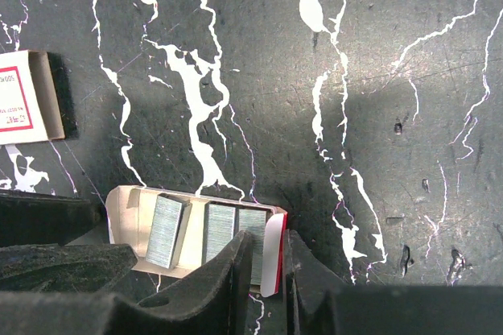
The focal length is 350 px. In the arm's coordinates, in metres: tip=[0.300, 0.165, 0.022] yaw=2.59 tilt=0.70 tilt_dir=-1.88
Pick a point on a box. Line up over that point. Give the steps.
Box: pixel (0, 102)
Going straight down, the gripper lands at: (266, 236)
Error right in the picture ~ -0.120 m
Error up in the picture ~ 0.058 m
Picture right, in the arm's axes = (cos(yaw), sin(yaw)) = (cos(2.59), sin(2.59)) = (-0.852, 0.524)
Picture up, in the arm's axes = (-sin(yaw), cos(yaw)) = (-0.524, -0.852)
Move = error right * picture right + error up * picture up = -0.120 * (-0.852, 0.524) + 0.058 * (-0.524, -0.852) = (0.072, -0.112) m
New position = tip + move = (0.300, 0.165) + (0.072, -0.112) = (0.372, 0.053) m
Length of the move = sqrt(0.072**2 + (-0.112)**2) = 0.133 m
Lined up already (within 0.02 m)? 0.133 >= 0.02, so no
